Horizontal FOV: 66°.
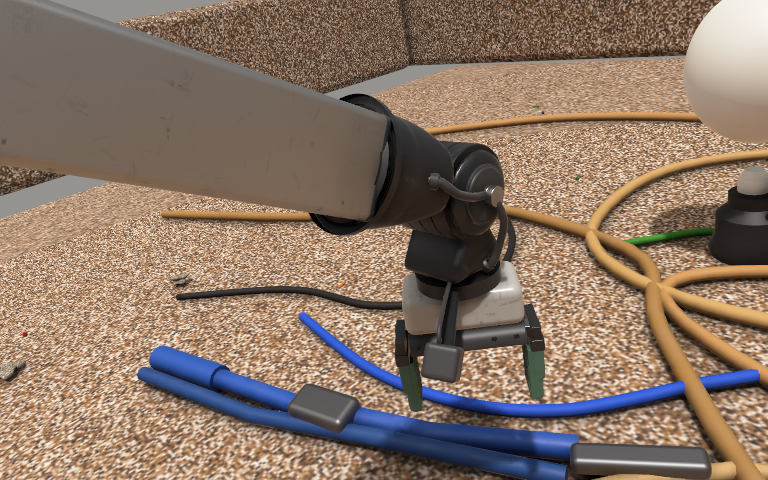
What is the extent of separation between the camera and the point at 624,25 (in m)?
2.57

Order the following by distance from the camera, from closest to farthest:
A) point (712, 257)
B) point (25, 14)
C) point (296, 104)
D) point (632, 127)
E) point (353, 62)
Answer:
point (25, 14)
point (296, 104)
point (712, 257)
point (632, 127)
point (353, 62)

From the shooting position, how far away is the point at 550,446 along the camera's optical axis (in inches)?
24.78

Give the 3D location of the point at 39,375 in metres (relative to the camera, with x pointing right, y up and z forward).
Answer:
(-0.586, -0.231, 1.007)

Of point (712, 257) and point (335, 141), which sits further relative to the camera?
point (712, 257)

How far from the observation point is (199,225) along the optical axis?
5.197 ft

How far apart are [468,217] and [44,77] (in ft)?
0.91

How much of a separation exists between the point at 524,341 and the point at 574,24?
262.1 centimetres

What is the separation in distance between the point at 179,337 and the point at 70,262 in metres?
0.64

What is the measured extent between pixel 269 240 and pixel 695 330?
0.93 metres

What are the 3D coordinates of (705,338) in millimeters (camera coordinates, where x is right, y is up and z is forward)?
(408, -125, 752)

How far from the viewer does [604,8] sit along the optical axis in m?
2.61

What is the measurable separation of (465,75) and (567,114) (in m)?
1.24

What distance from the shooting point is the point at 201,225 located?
5.187ft

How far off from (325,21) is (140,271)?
7.133 feet

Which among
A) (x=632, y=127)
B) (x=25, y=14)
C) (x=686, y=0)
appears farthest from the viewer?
(x=686, y=0)

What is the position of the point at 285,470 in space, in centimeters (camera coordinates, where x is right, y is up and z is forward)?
(-11.6, -27.3, 70.0)

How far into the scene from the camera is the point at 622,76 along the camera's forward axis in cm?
232.9

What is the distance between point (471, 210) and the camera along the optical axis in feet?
1.37

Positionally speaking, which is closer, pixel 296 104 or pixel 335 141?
pixel 296 104

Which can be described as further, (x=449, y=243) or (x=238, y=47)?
(x=238, y=47)

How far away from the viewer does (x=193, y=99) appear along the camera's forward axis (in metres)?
0.27

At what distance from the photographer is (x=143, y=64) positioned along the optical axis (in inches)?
9.96
